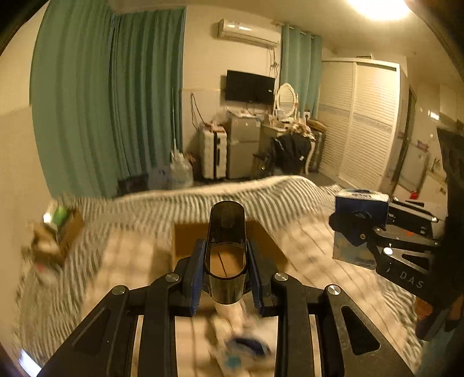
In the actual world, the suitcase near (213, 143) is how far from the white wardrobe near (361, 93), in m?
2.24 m
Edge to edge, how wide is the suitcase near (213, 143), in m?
0.31 m
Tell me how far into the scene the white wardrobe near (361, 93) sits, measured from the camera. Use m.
1.61 m
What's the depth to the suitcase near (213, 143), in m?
1.96 m
